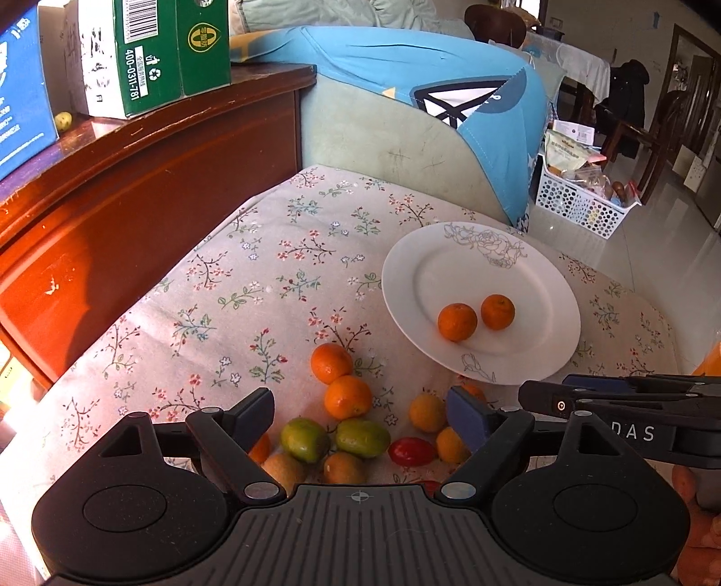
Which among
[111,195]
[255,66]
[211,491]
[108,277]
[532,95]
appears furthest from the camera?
[255,66]

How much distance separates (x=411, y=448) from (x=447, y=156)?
33.5cm

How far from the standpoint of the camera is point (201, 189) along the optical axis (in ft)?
1.066

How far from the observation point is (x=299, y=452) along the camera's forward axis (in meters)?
0.194

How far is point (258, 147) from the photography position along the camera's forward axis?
0.373 meters

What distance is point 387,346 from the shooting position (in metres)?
0.276

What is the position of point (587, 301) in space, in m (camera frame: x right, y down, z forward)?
(0.258, -0.011, 0.320)

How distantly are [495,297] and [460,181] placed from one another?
0.187 meters

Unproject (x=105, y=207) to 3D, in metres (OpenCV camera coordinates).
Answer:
(-0.227, -0.093, 0.225)

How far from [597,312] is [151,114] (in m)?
0.489

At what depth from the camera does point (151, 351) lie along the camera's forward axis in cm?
25.6

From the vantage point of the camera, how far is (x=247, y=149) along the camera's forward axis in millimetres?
358

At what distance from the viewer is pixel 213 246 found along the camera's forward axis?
342 mm

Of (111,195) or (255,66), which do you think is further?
(255,66)

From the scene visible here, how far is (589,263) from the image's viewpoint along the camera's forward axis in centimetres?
95.1

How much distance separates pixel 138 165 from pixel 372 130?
29.0 cm

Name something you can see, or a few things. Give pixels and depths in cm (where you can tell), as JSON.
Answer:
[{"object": "blue cushion", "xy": [450, 67], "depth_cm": 29.6}, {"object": "white plate", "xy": [540, 279], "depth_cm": 32.4}, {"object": "red-brown wooden cabinet", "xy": [135, 202], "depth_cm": 25.3}, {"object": "small red tomato", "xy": [411, 451], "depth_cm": 20.4}, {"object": "white basket", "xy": [581, 202], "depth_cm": 100.2}, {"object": "green carton", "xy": [158, 53]}]

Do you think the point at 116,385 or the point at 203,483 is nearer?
the point at 203,483
